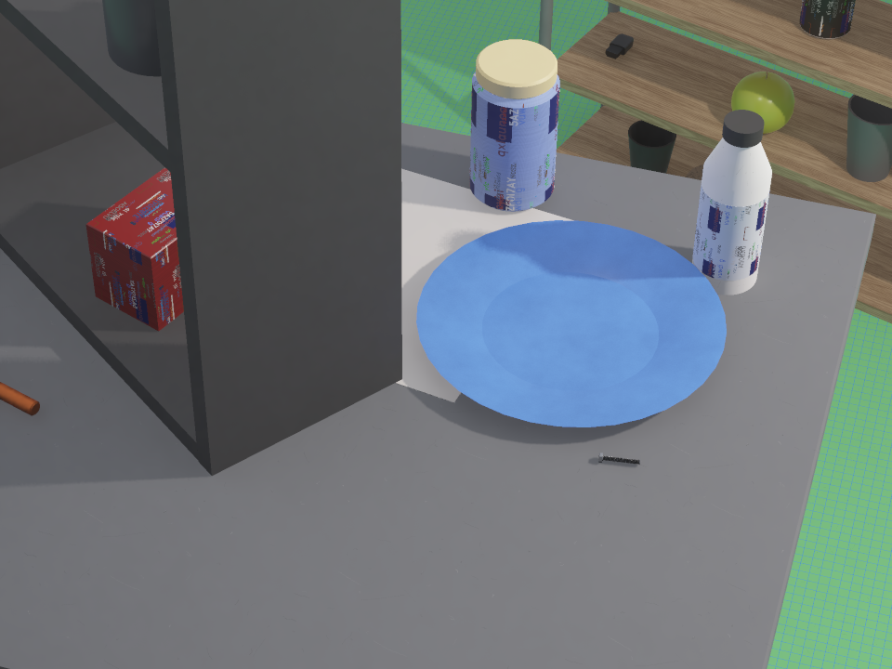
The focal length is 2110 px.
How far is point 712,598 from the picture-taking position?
142.5 centimetres

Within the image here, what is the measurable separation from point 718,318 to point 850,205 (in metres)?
1.420

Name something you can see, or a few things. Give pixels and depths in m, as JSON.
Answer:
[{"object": "plate", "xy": [571, 323], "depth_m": 1.622}]

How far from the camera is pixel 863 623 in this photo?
7.978 ft

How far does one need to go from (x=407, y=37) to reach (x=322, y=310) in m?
1.871

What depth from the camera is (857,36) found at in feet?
8.870

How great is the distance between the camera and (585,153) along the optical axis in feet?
10.027

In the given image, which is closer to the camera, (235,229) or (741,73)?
(235,229)

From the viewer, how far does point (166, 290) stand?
157.4 centimetres

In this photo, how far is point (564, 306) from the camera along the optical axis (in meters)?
1.637

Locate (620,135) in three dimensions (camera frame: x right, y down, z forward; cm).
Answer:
(25.5, -29.1, 309.0)

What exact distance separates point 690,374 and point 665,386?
0.87 inches

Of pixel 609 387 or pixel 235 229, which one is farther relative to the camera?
pixel 609 387

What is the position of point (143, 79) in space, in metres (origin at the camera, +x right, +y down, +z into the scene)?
(-0.198, -0.167, 1.383)

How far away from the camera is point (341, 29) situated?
4.383 feet

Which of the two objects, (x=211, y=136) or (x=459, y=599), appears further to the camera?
(x=459, y=599)

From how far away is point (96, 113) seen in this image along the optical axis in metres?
1.765

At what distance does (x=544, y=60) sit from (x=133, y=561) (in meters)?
0.520
